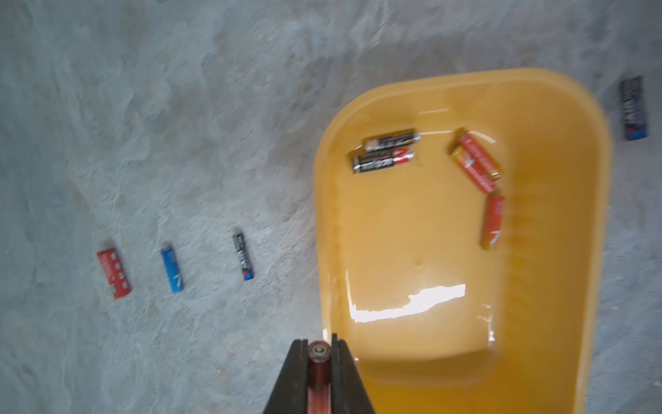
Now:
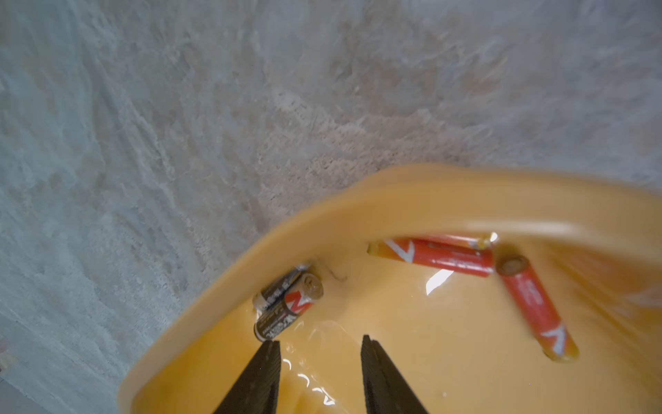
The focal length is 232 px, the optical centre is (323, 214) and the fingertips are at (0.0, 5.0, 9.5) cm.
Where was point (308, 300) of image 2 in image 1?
[409, 156]
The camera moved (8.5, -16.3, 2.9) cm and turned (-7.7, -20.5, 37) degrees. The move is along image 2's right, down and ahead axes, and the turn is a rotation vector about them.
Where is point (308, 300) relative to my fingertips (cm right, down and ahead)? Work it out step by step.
Match in image 1: (409, 156)
Lens distortion: small
Without the rotation = (409, 156) rotated by (7.7, 20.5, -37) degrees = (442, 27)
Parallax in y = 27 - 300 = -273 px
Pixels from centre = 27 - 214 = -187 px
Depth = (focal length × move down - pixels from centre × move ahead) / parallax = (232 × (-16.3) - (-187) × 2.9) / (-273) = (-3781.6 - (-542.3)) / (-273) = -3239.3 / (-273) = 11.9 cm
Right of the camera ≈ -0.8 cm
Down from the camera ≈ 4.1 cm
From the fingertips = (right, down, depth) - fingertips = (-0.8, 4.1, 11.9) - (0.0, 5.0, 9.5) = (-0.8, -0.9, 2.4) cm
If I closed now, would that point be between the fingertips? no
